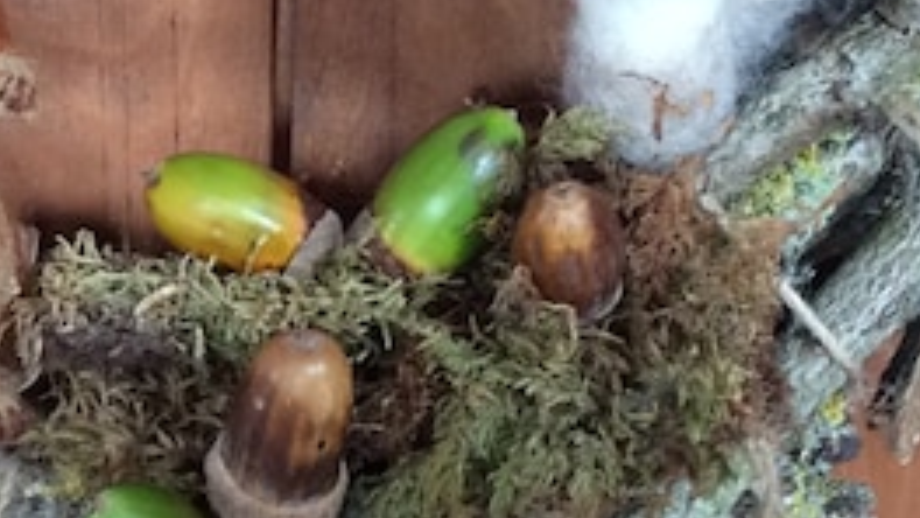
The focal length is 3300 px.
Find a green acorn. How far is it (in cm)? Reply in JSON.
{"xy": [229, 211], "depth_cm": 45.5}
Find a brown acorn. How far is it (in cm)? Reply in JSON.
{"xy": [285, 442], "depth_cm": 42.2}
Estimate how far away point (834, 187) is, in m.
0.445
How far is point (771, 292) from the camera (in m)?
0.438
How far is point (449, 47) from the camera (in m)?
0.487
